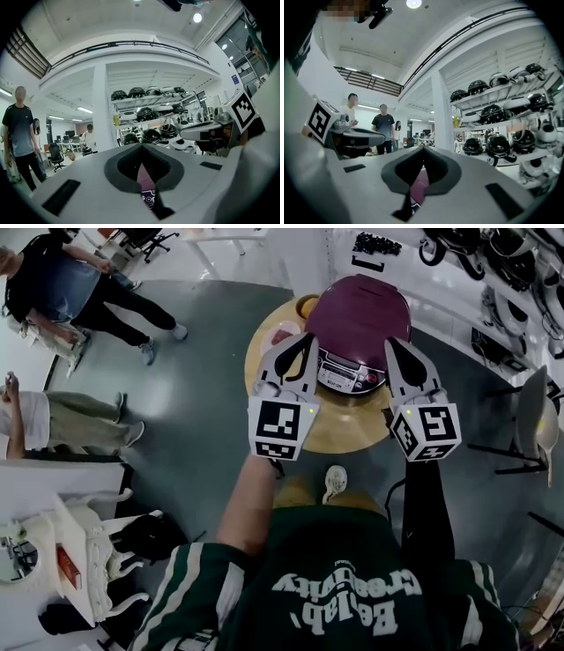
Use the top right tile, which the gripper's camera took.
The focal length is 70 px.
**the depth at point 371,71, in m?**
4.167 m

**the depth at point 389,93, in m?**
2.983 m

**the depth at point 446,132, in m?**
0.908 m

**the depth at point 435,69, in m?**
1.312 m

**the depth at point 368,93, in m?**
2.382 m

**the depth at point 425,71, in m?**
1.559 m

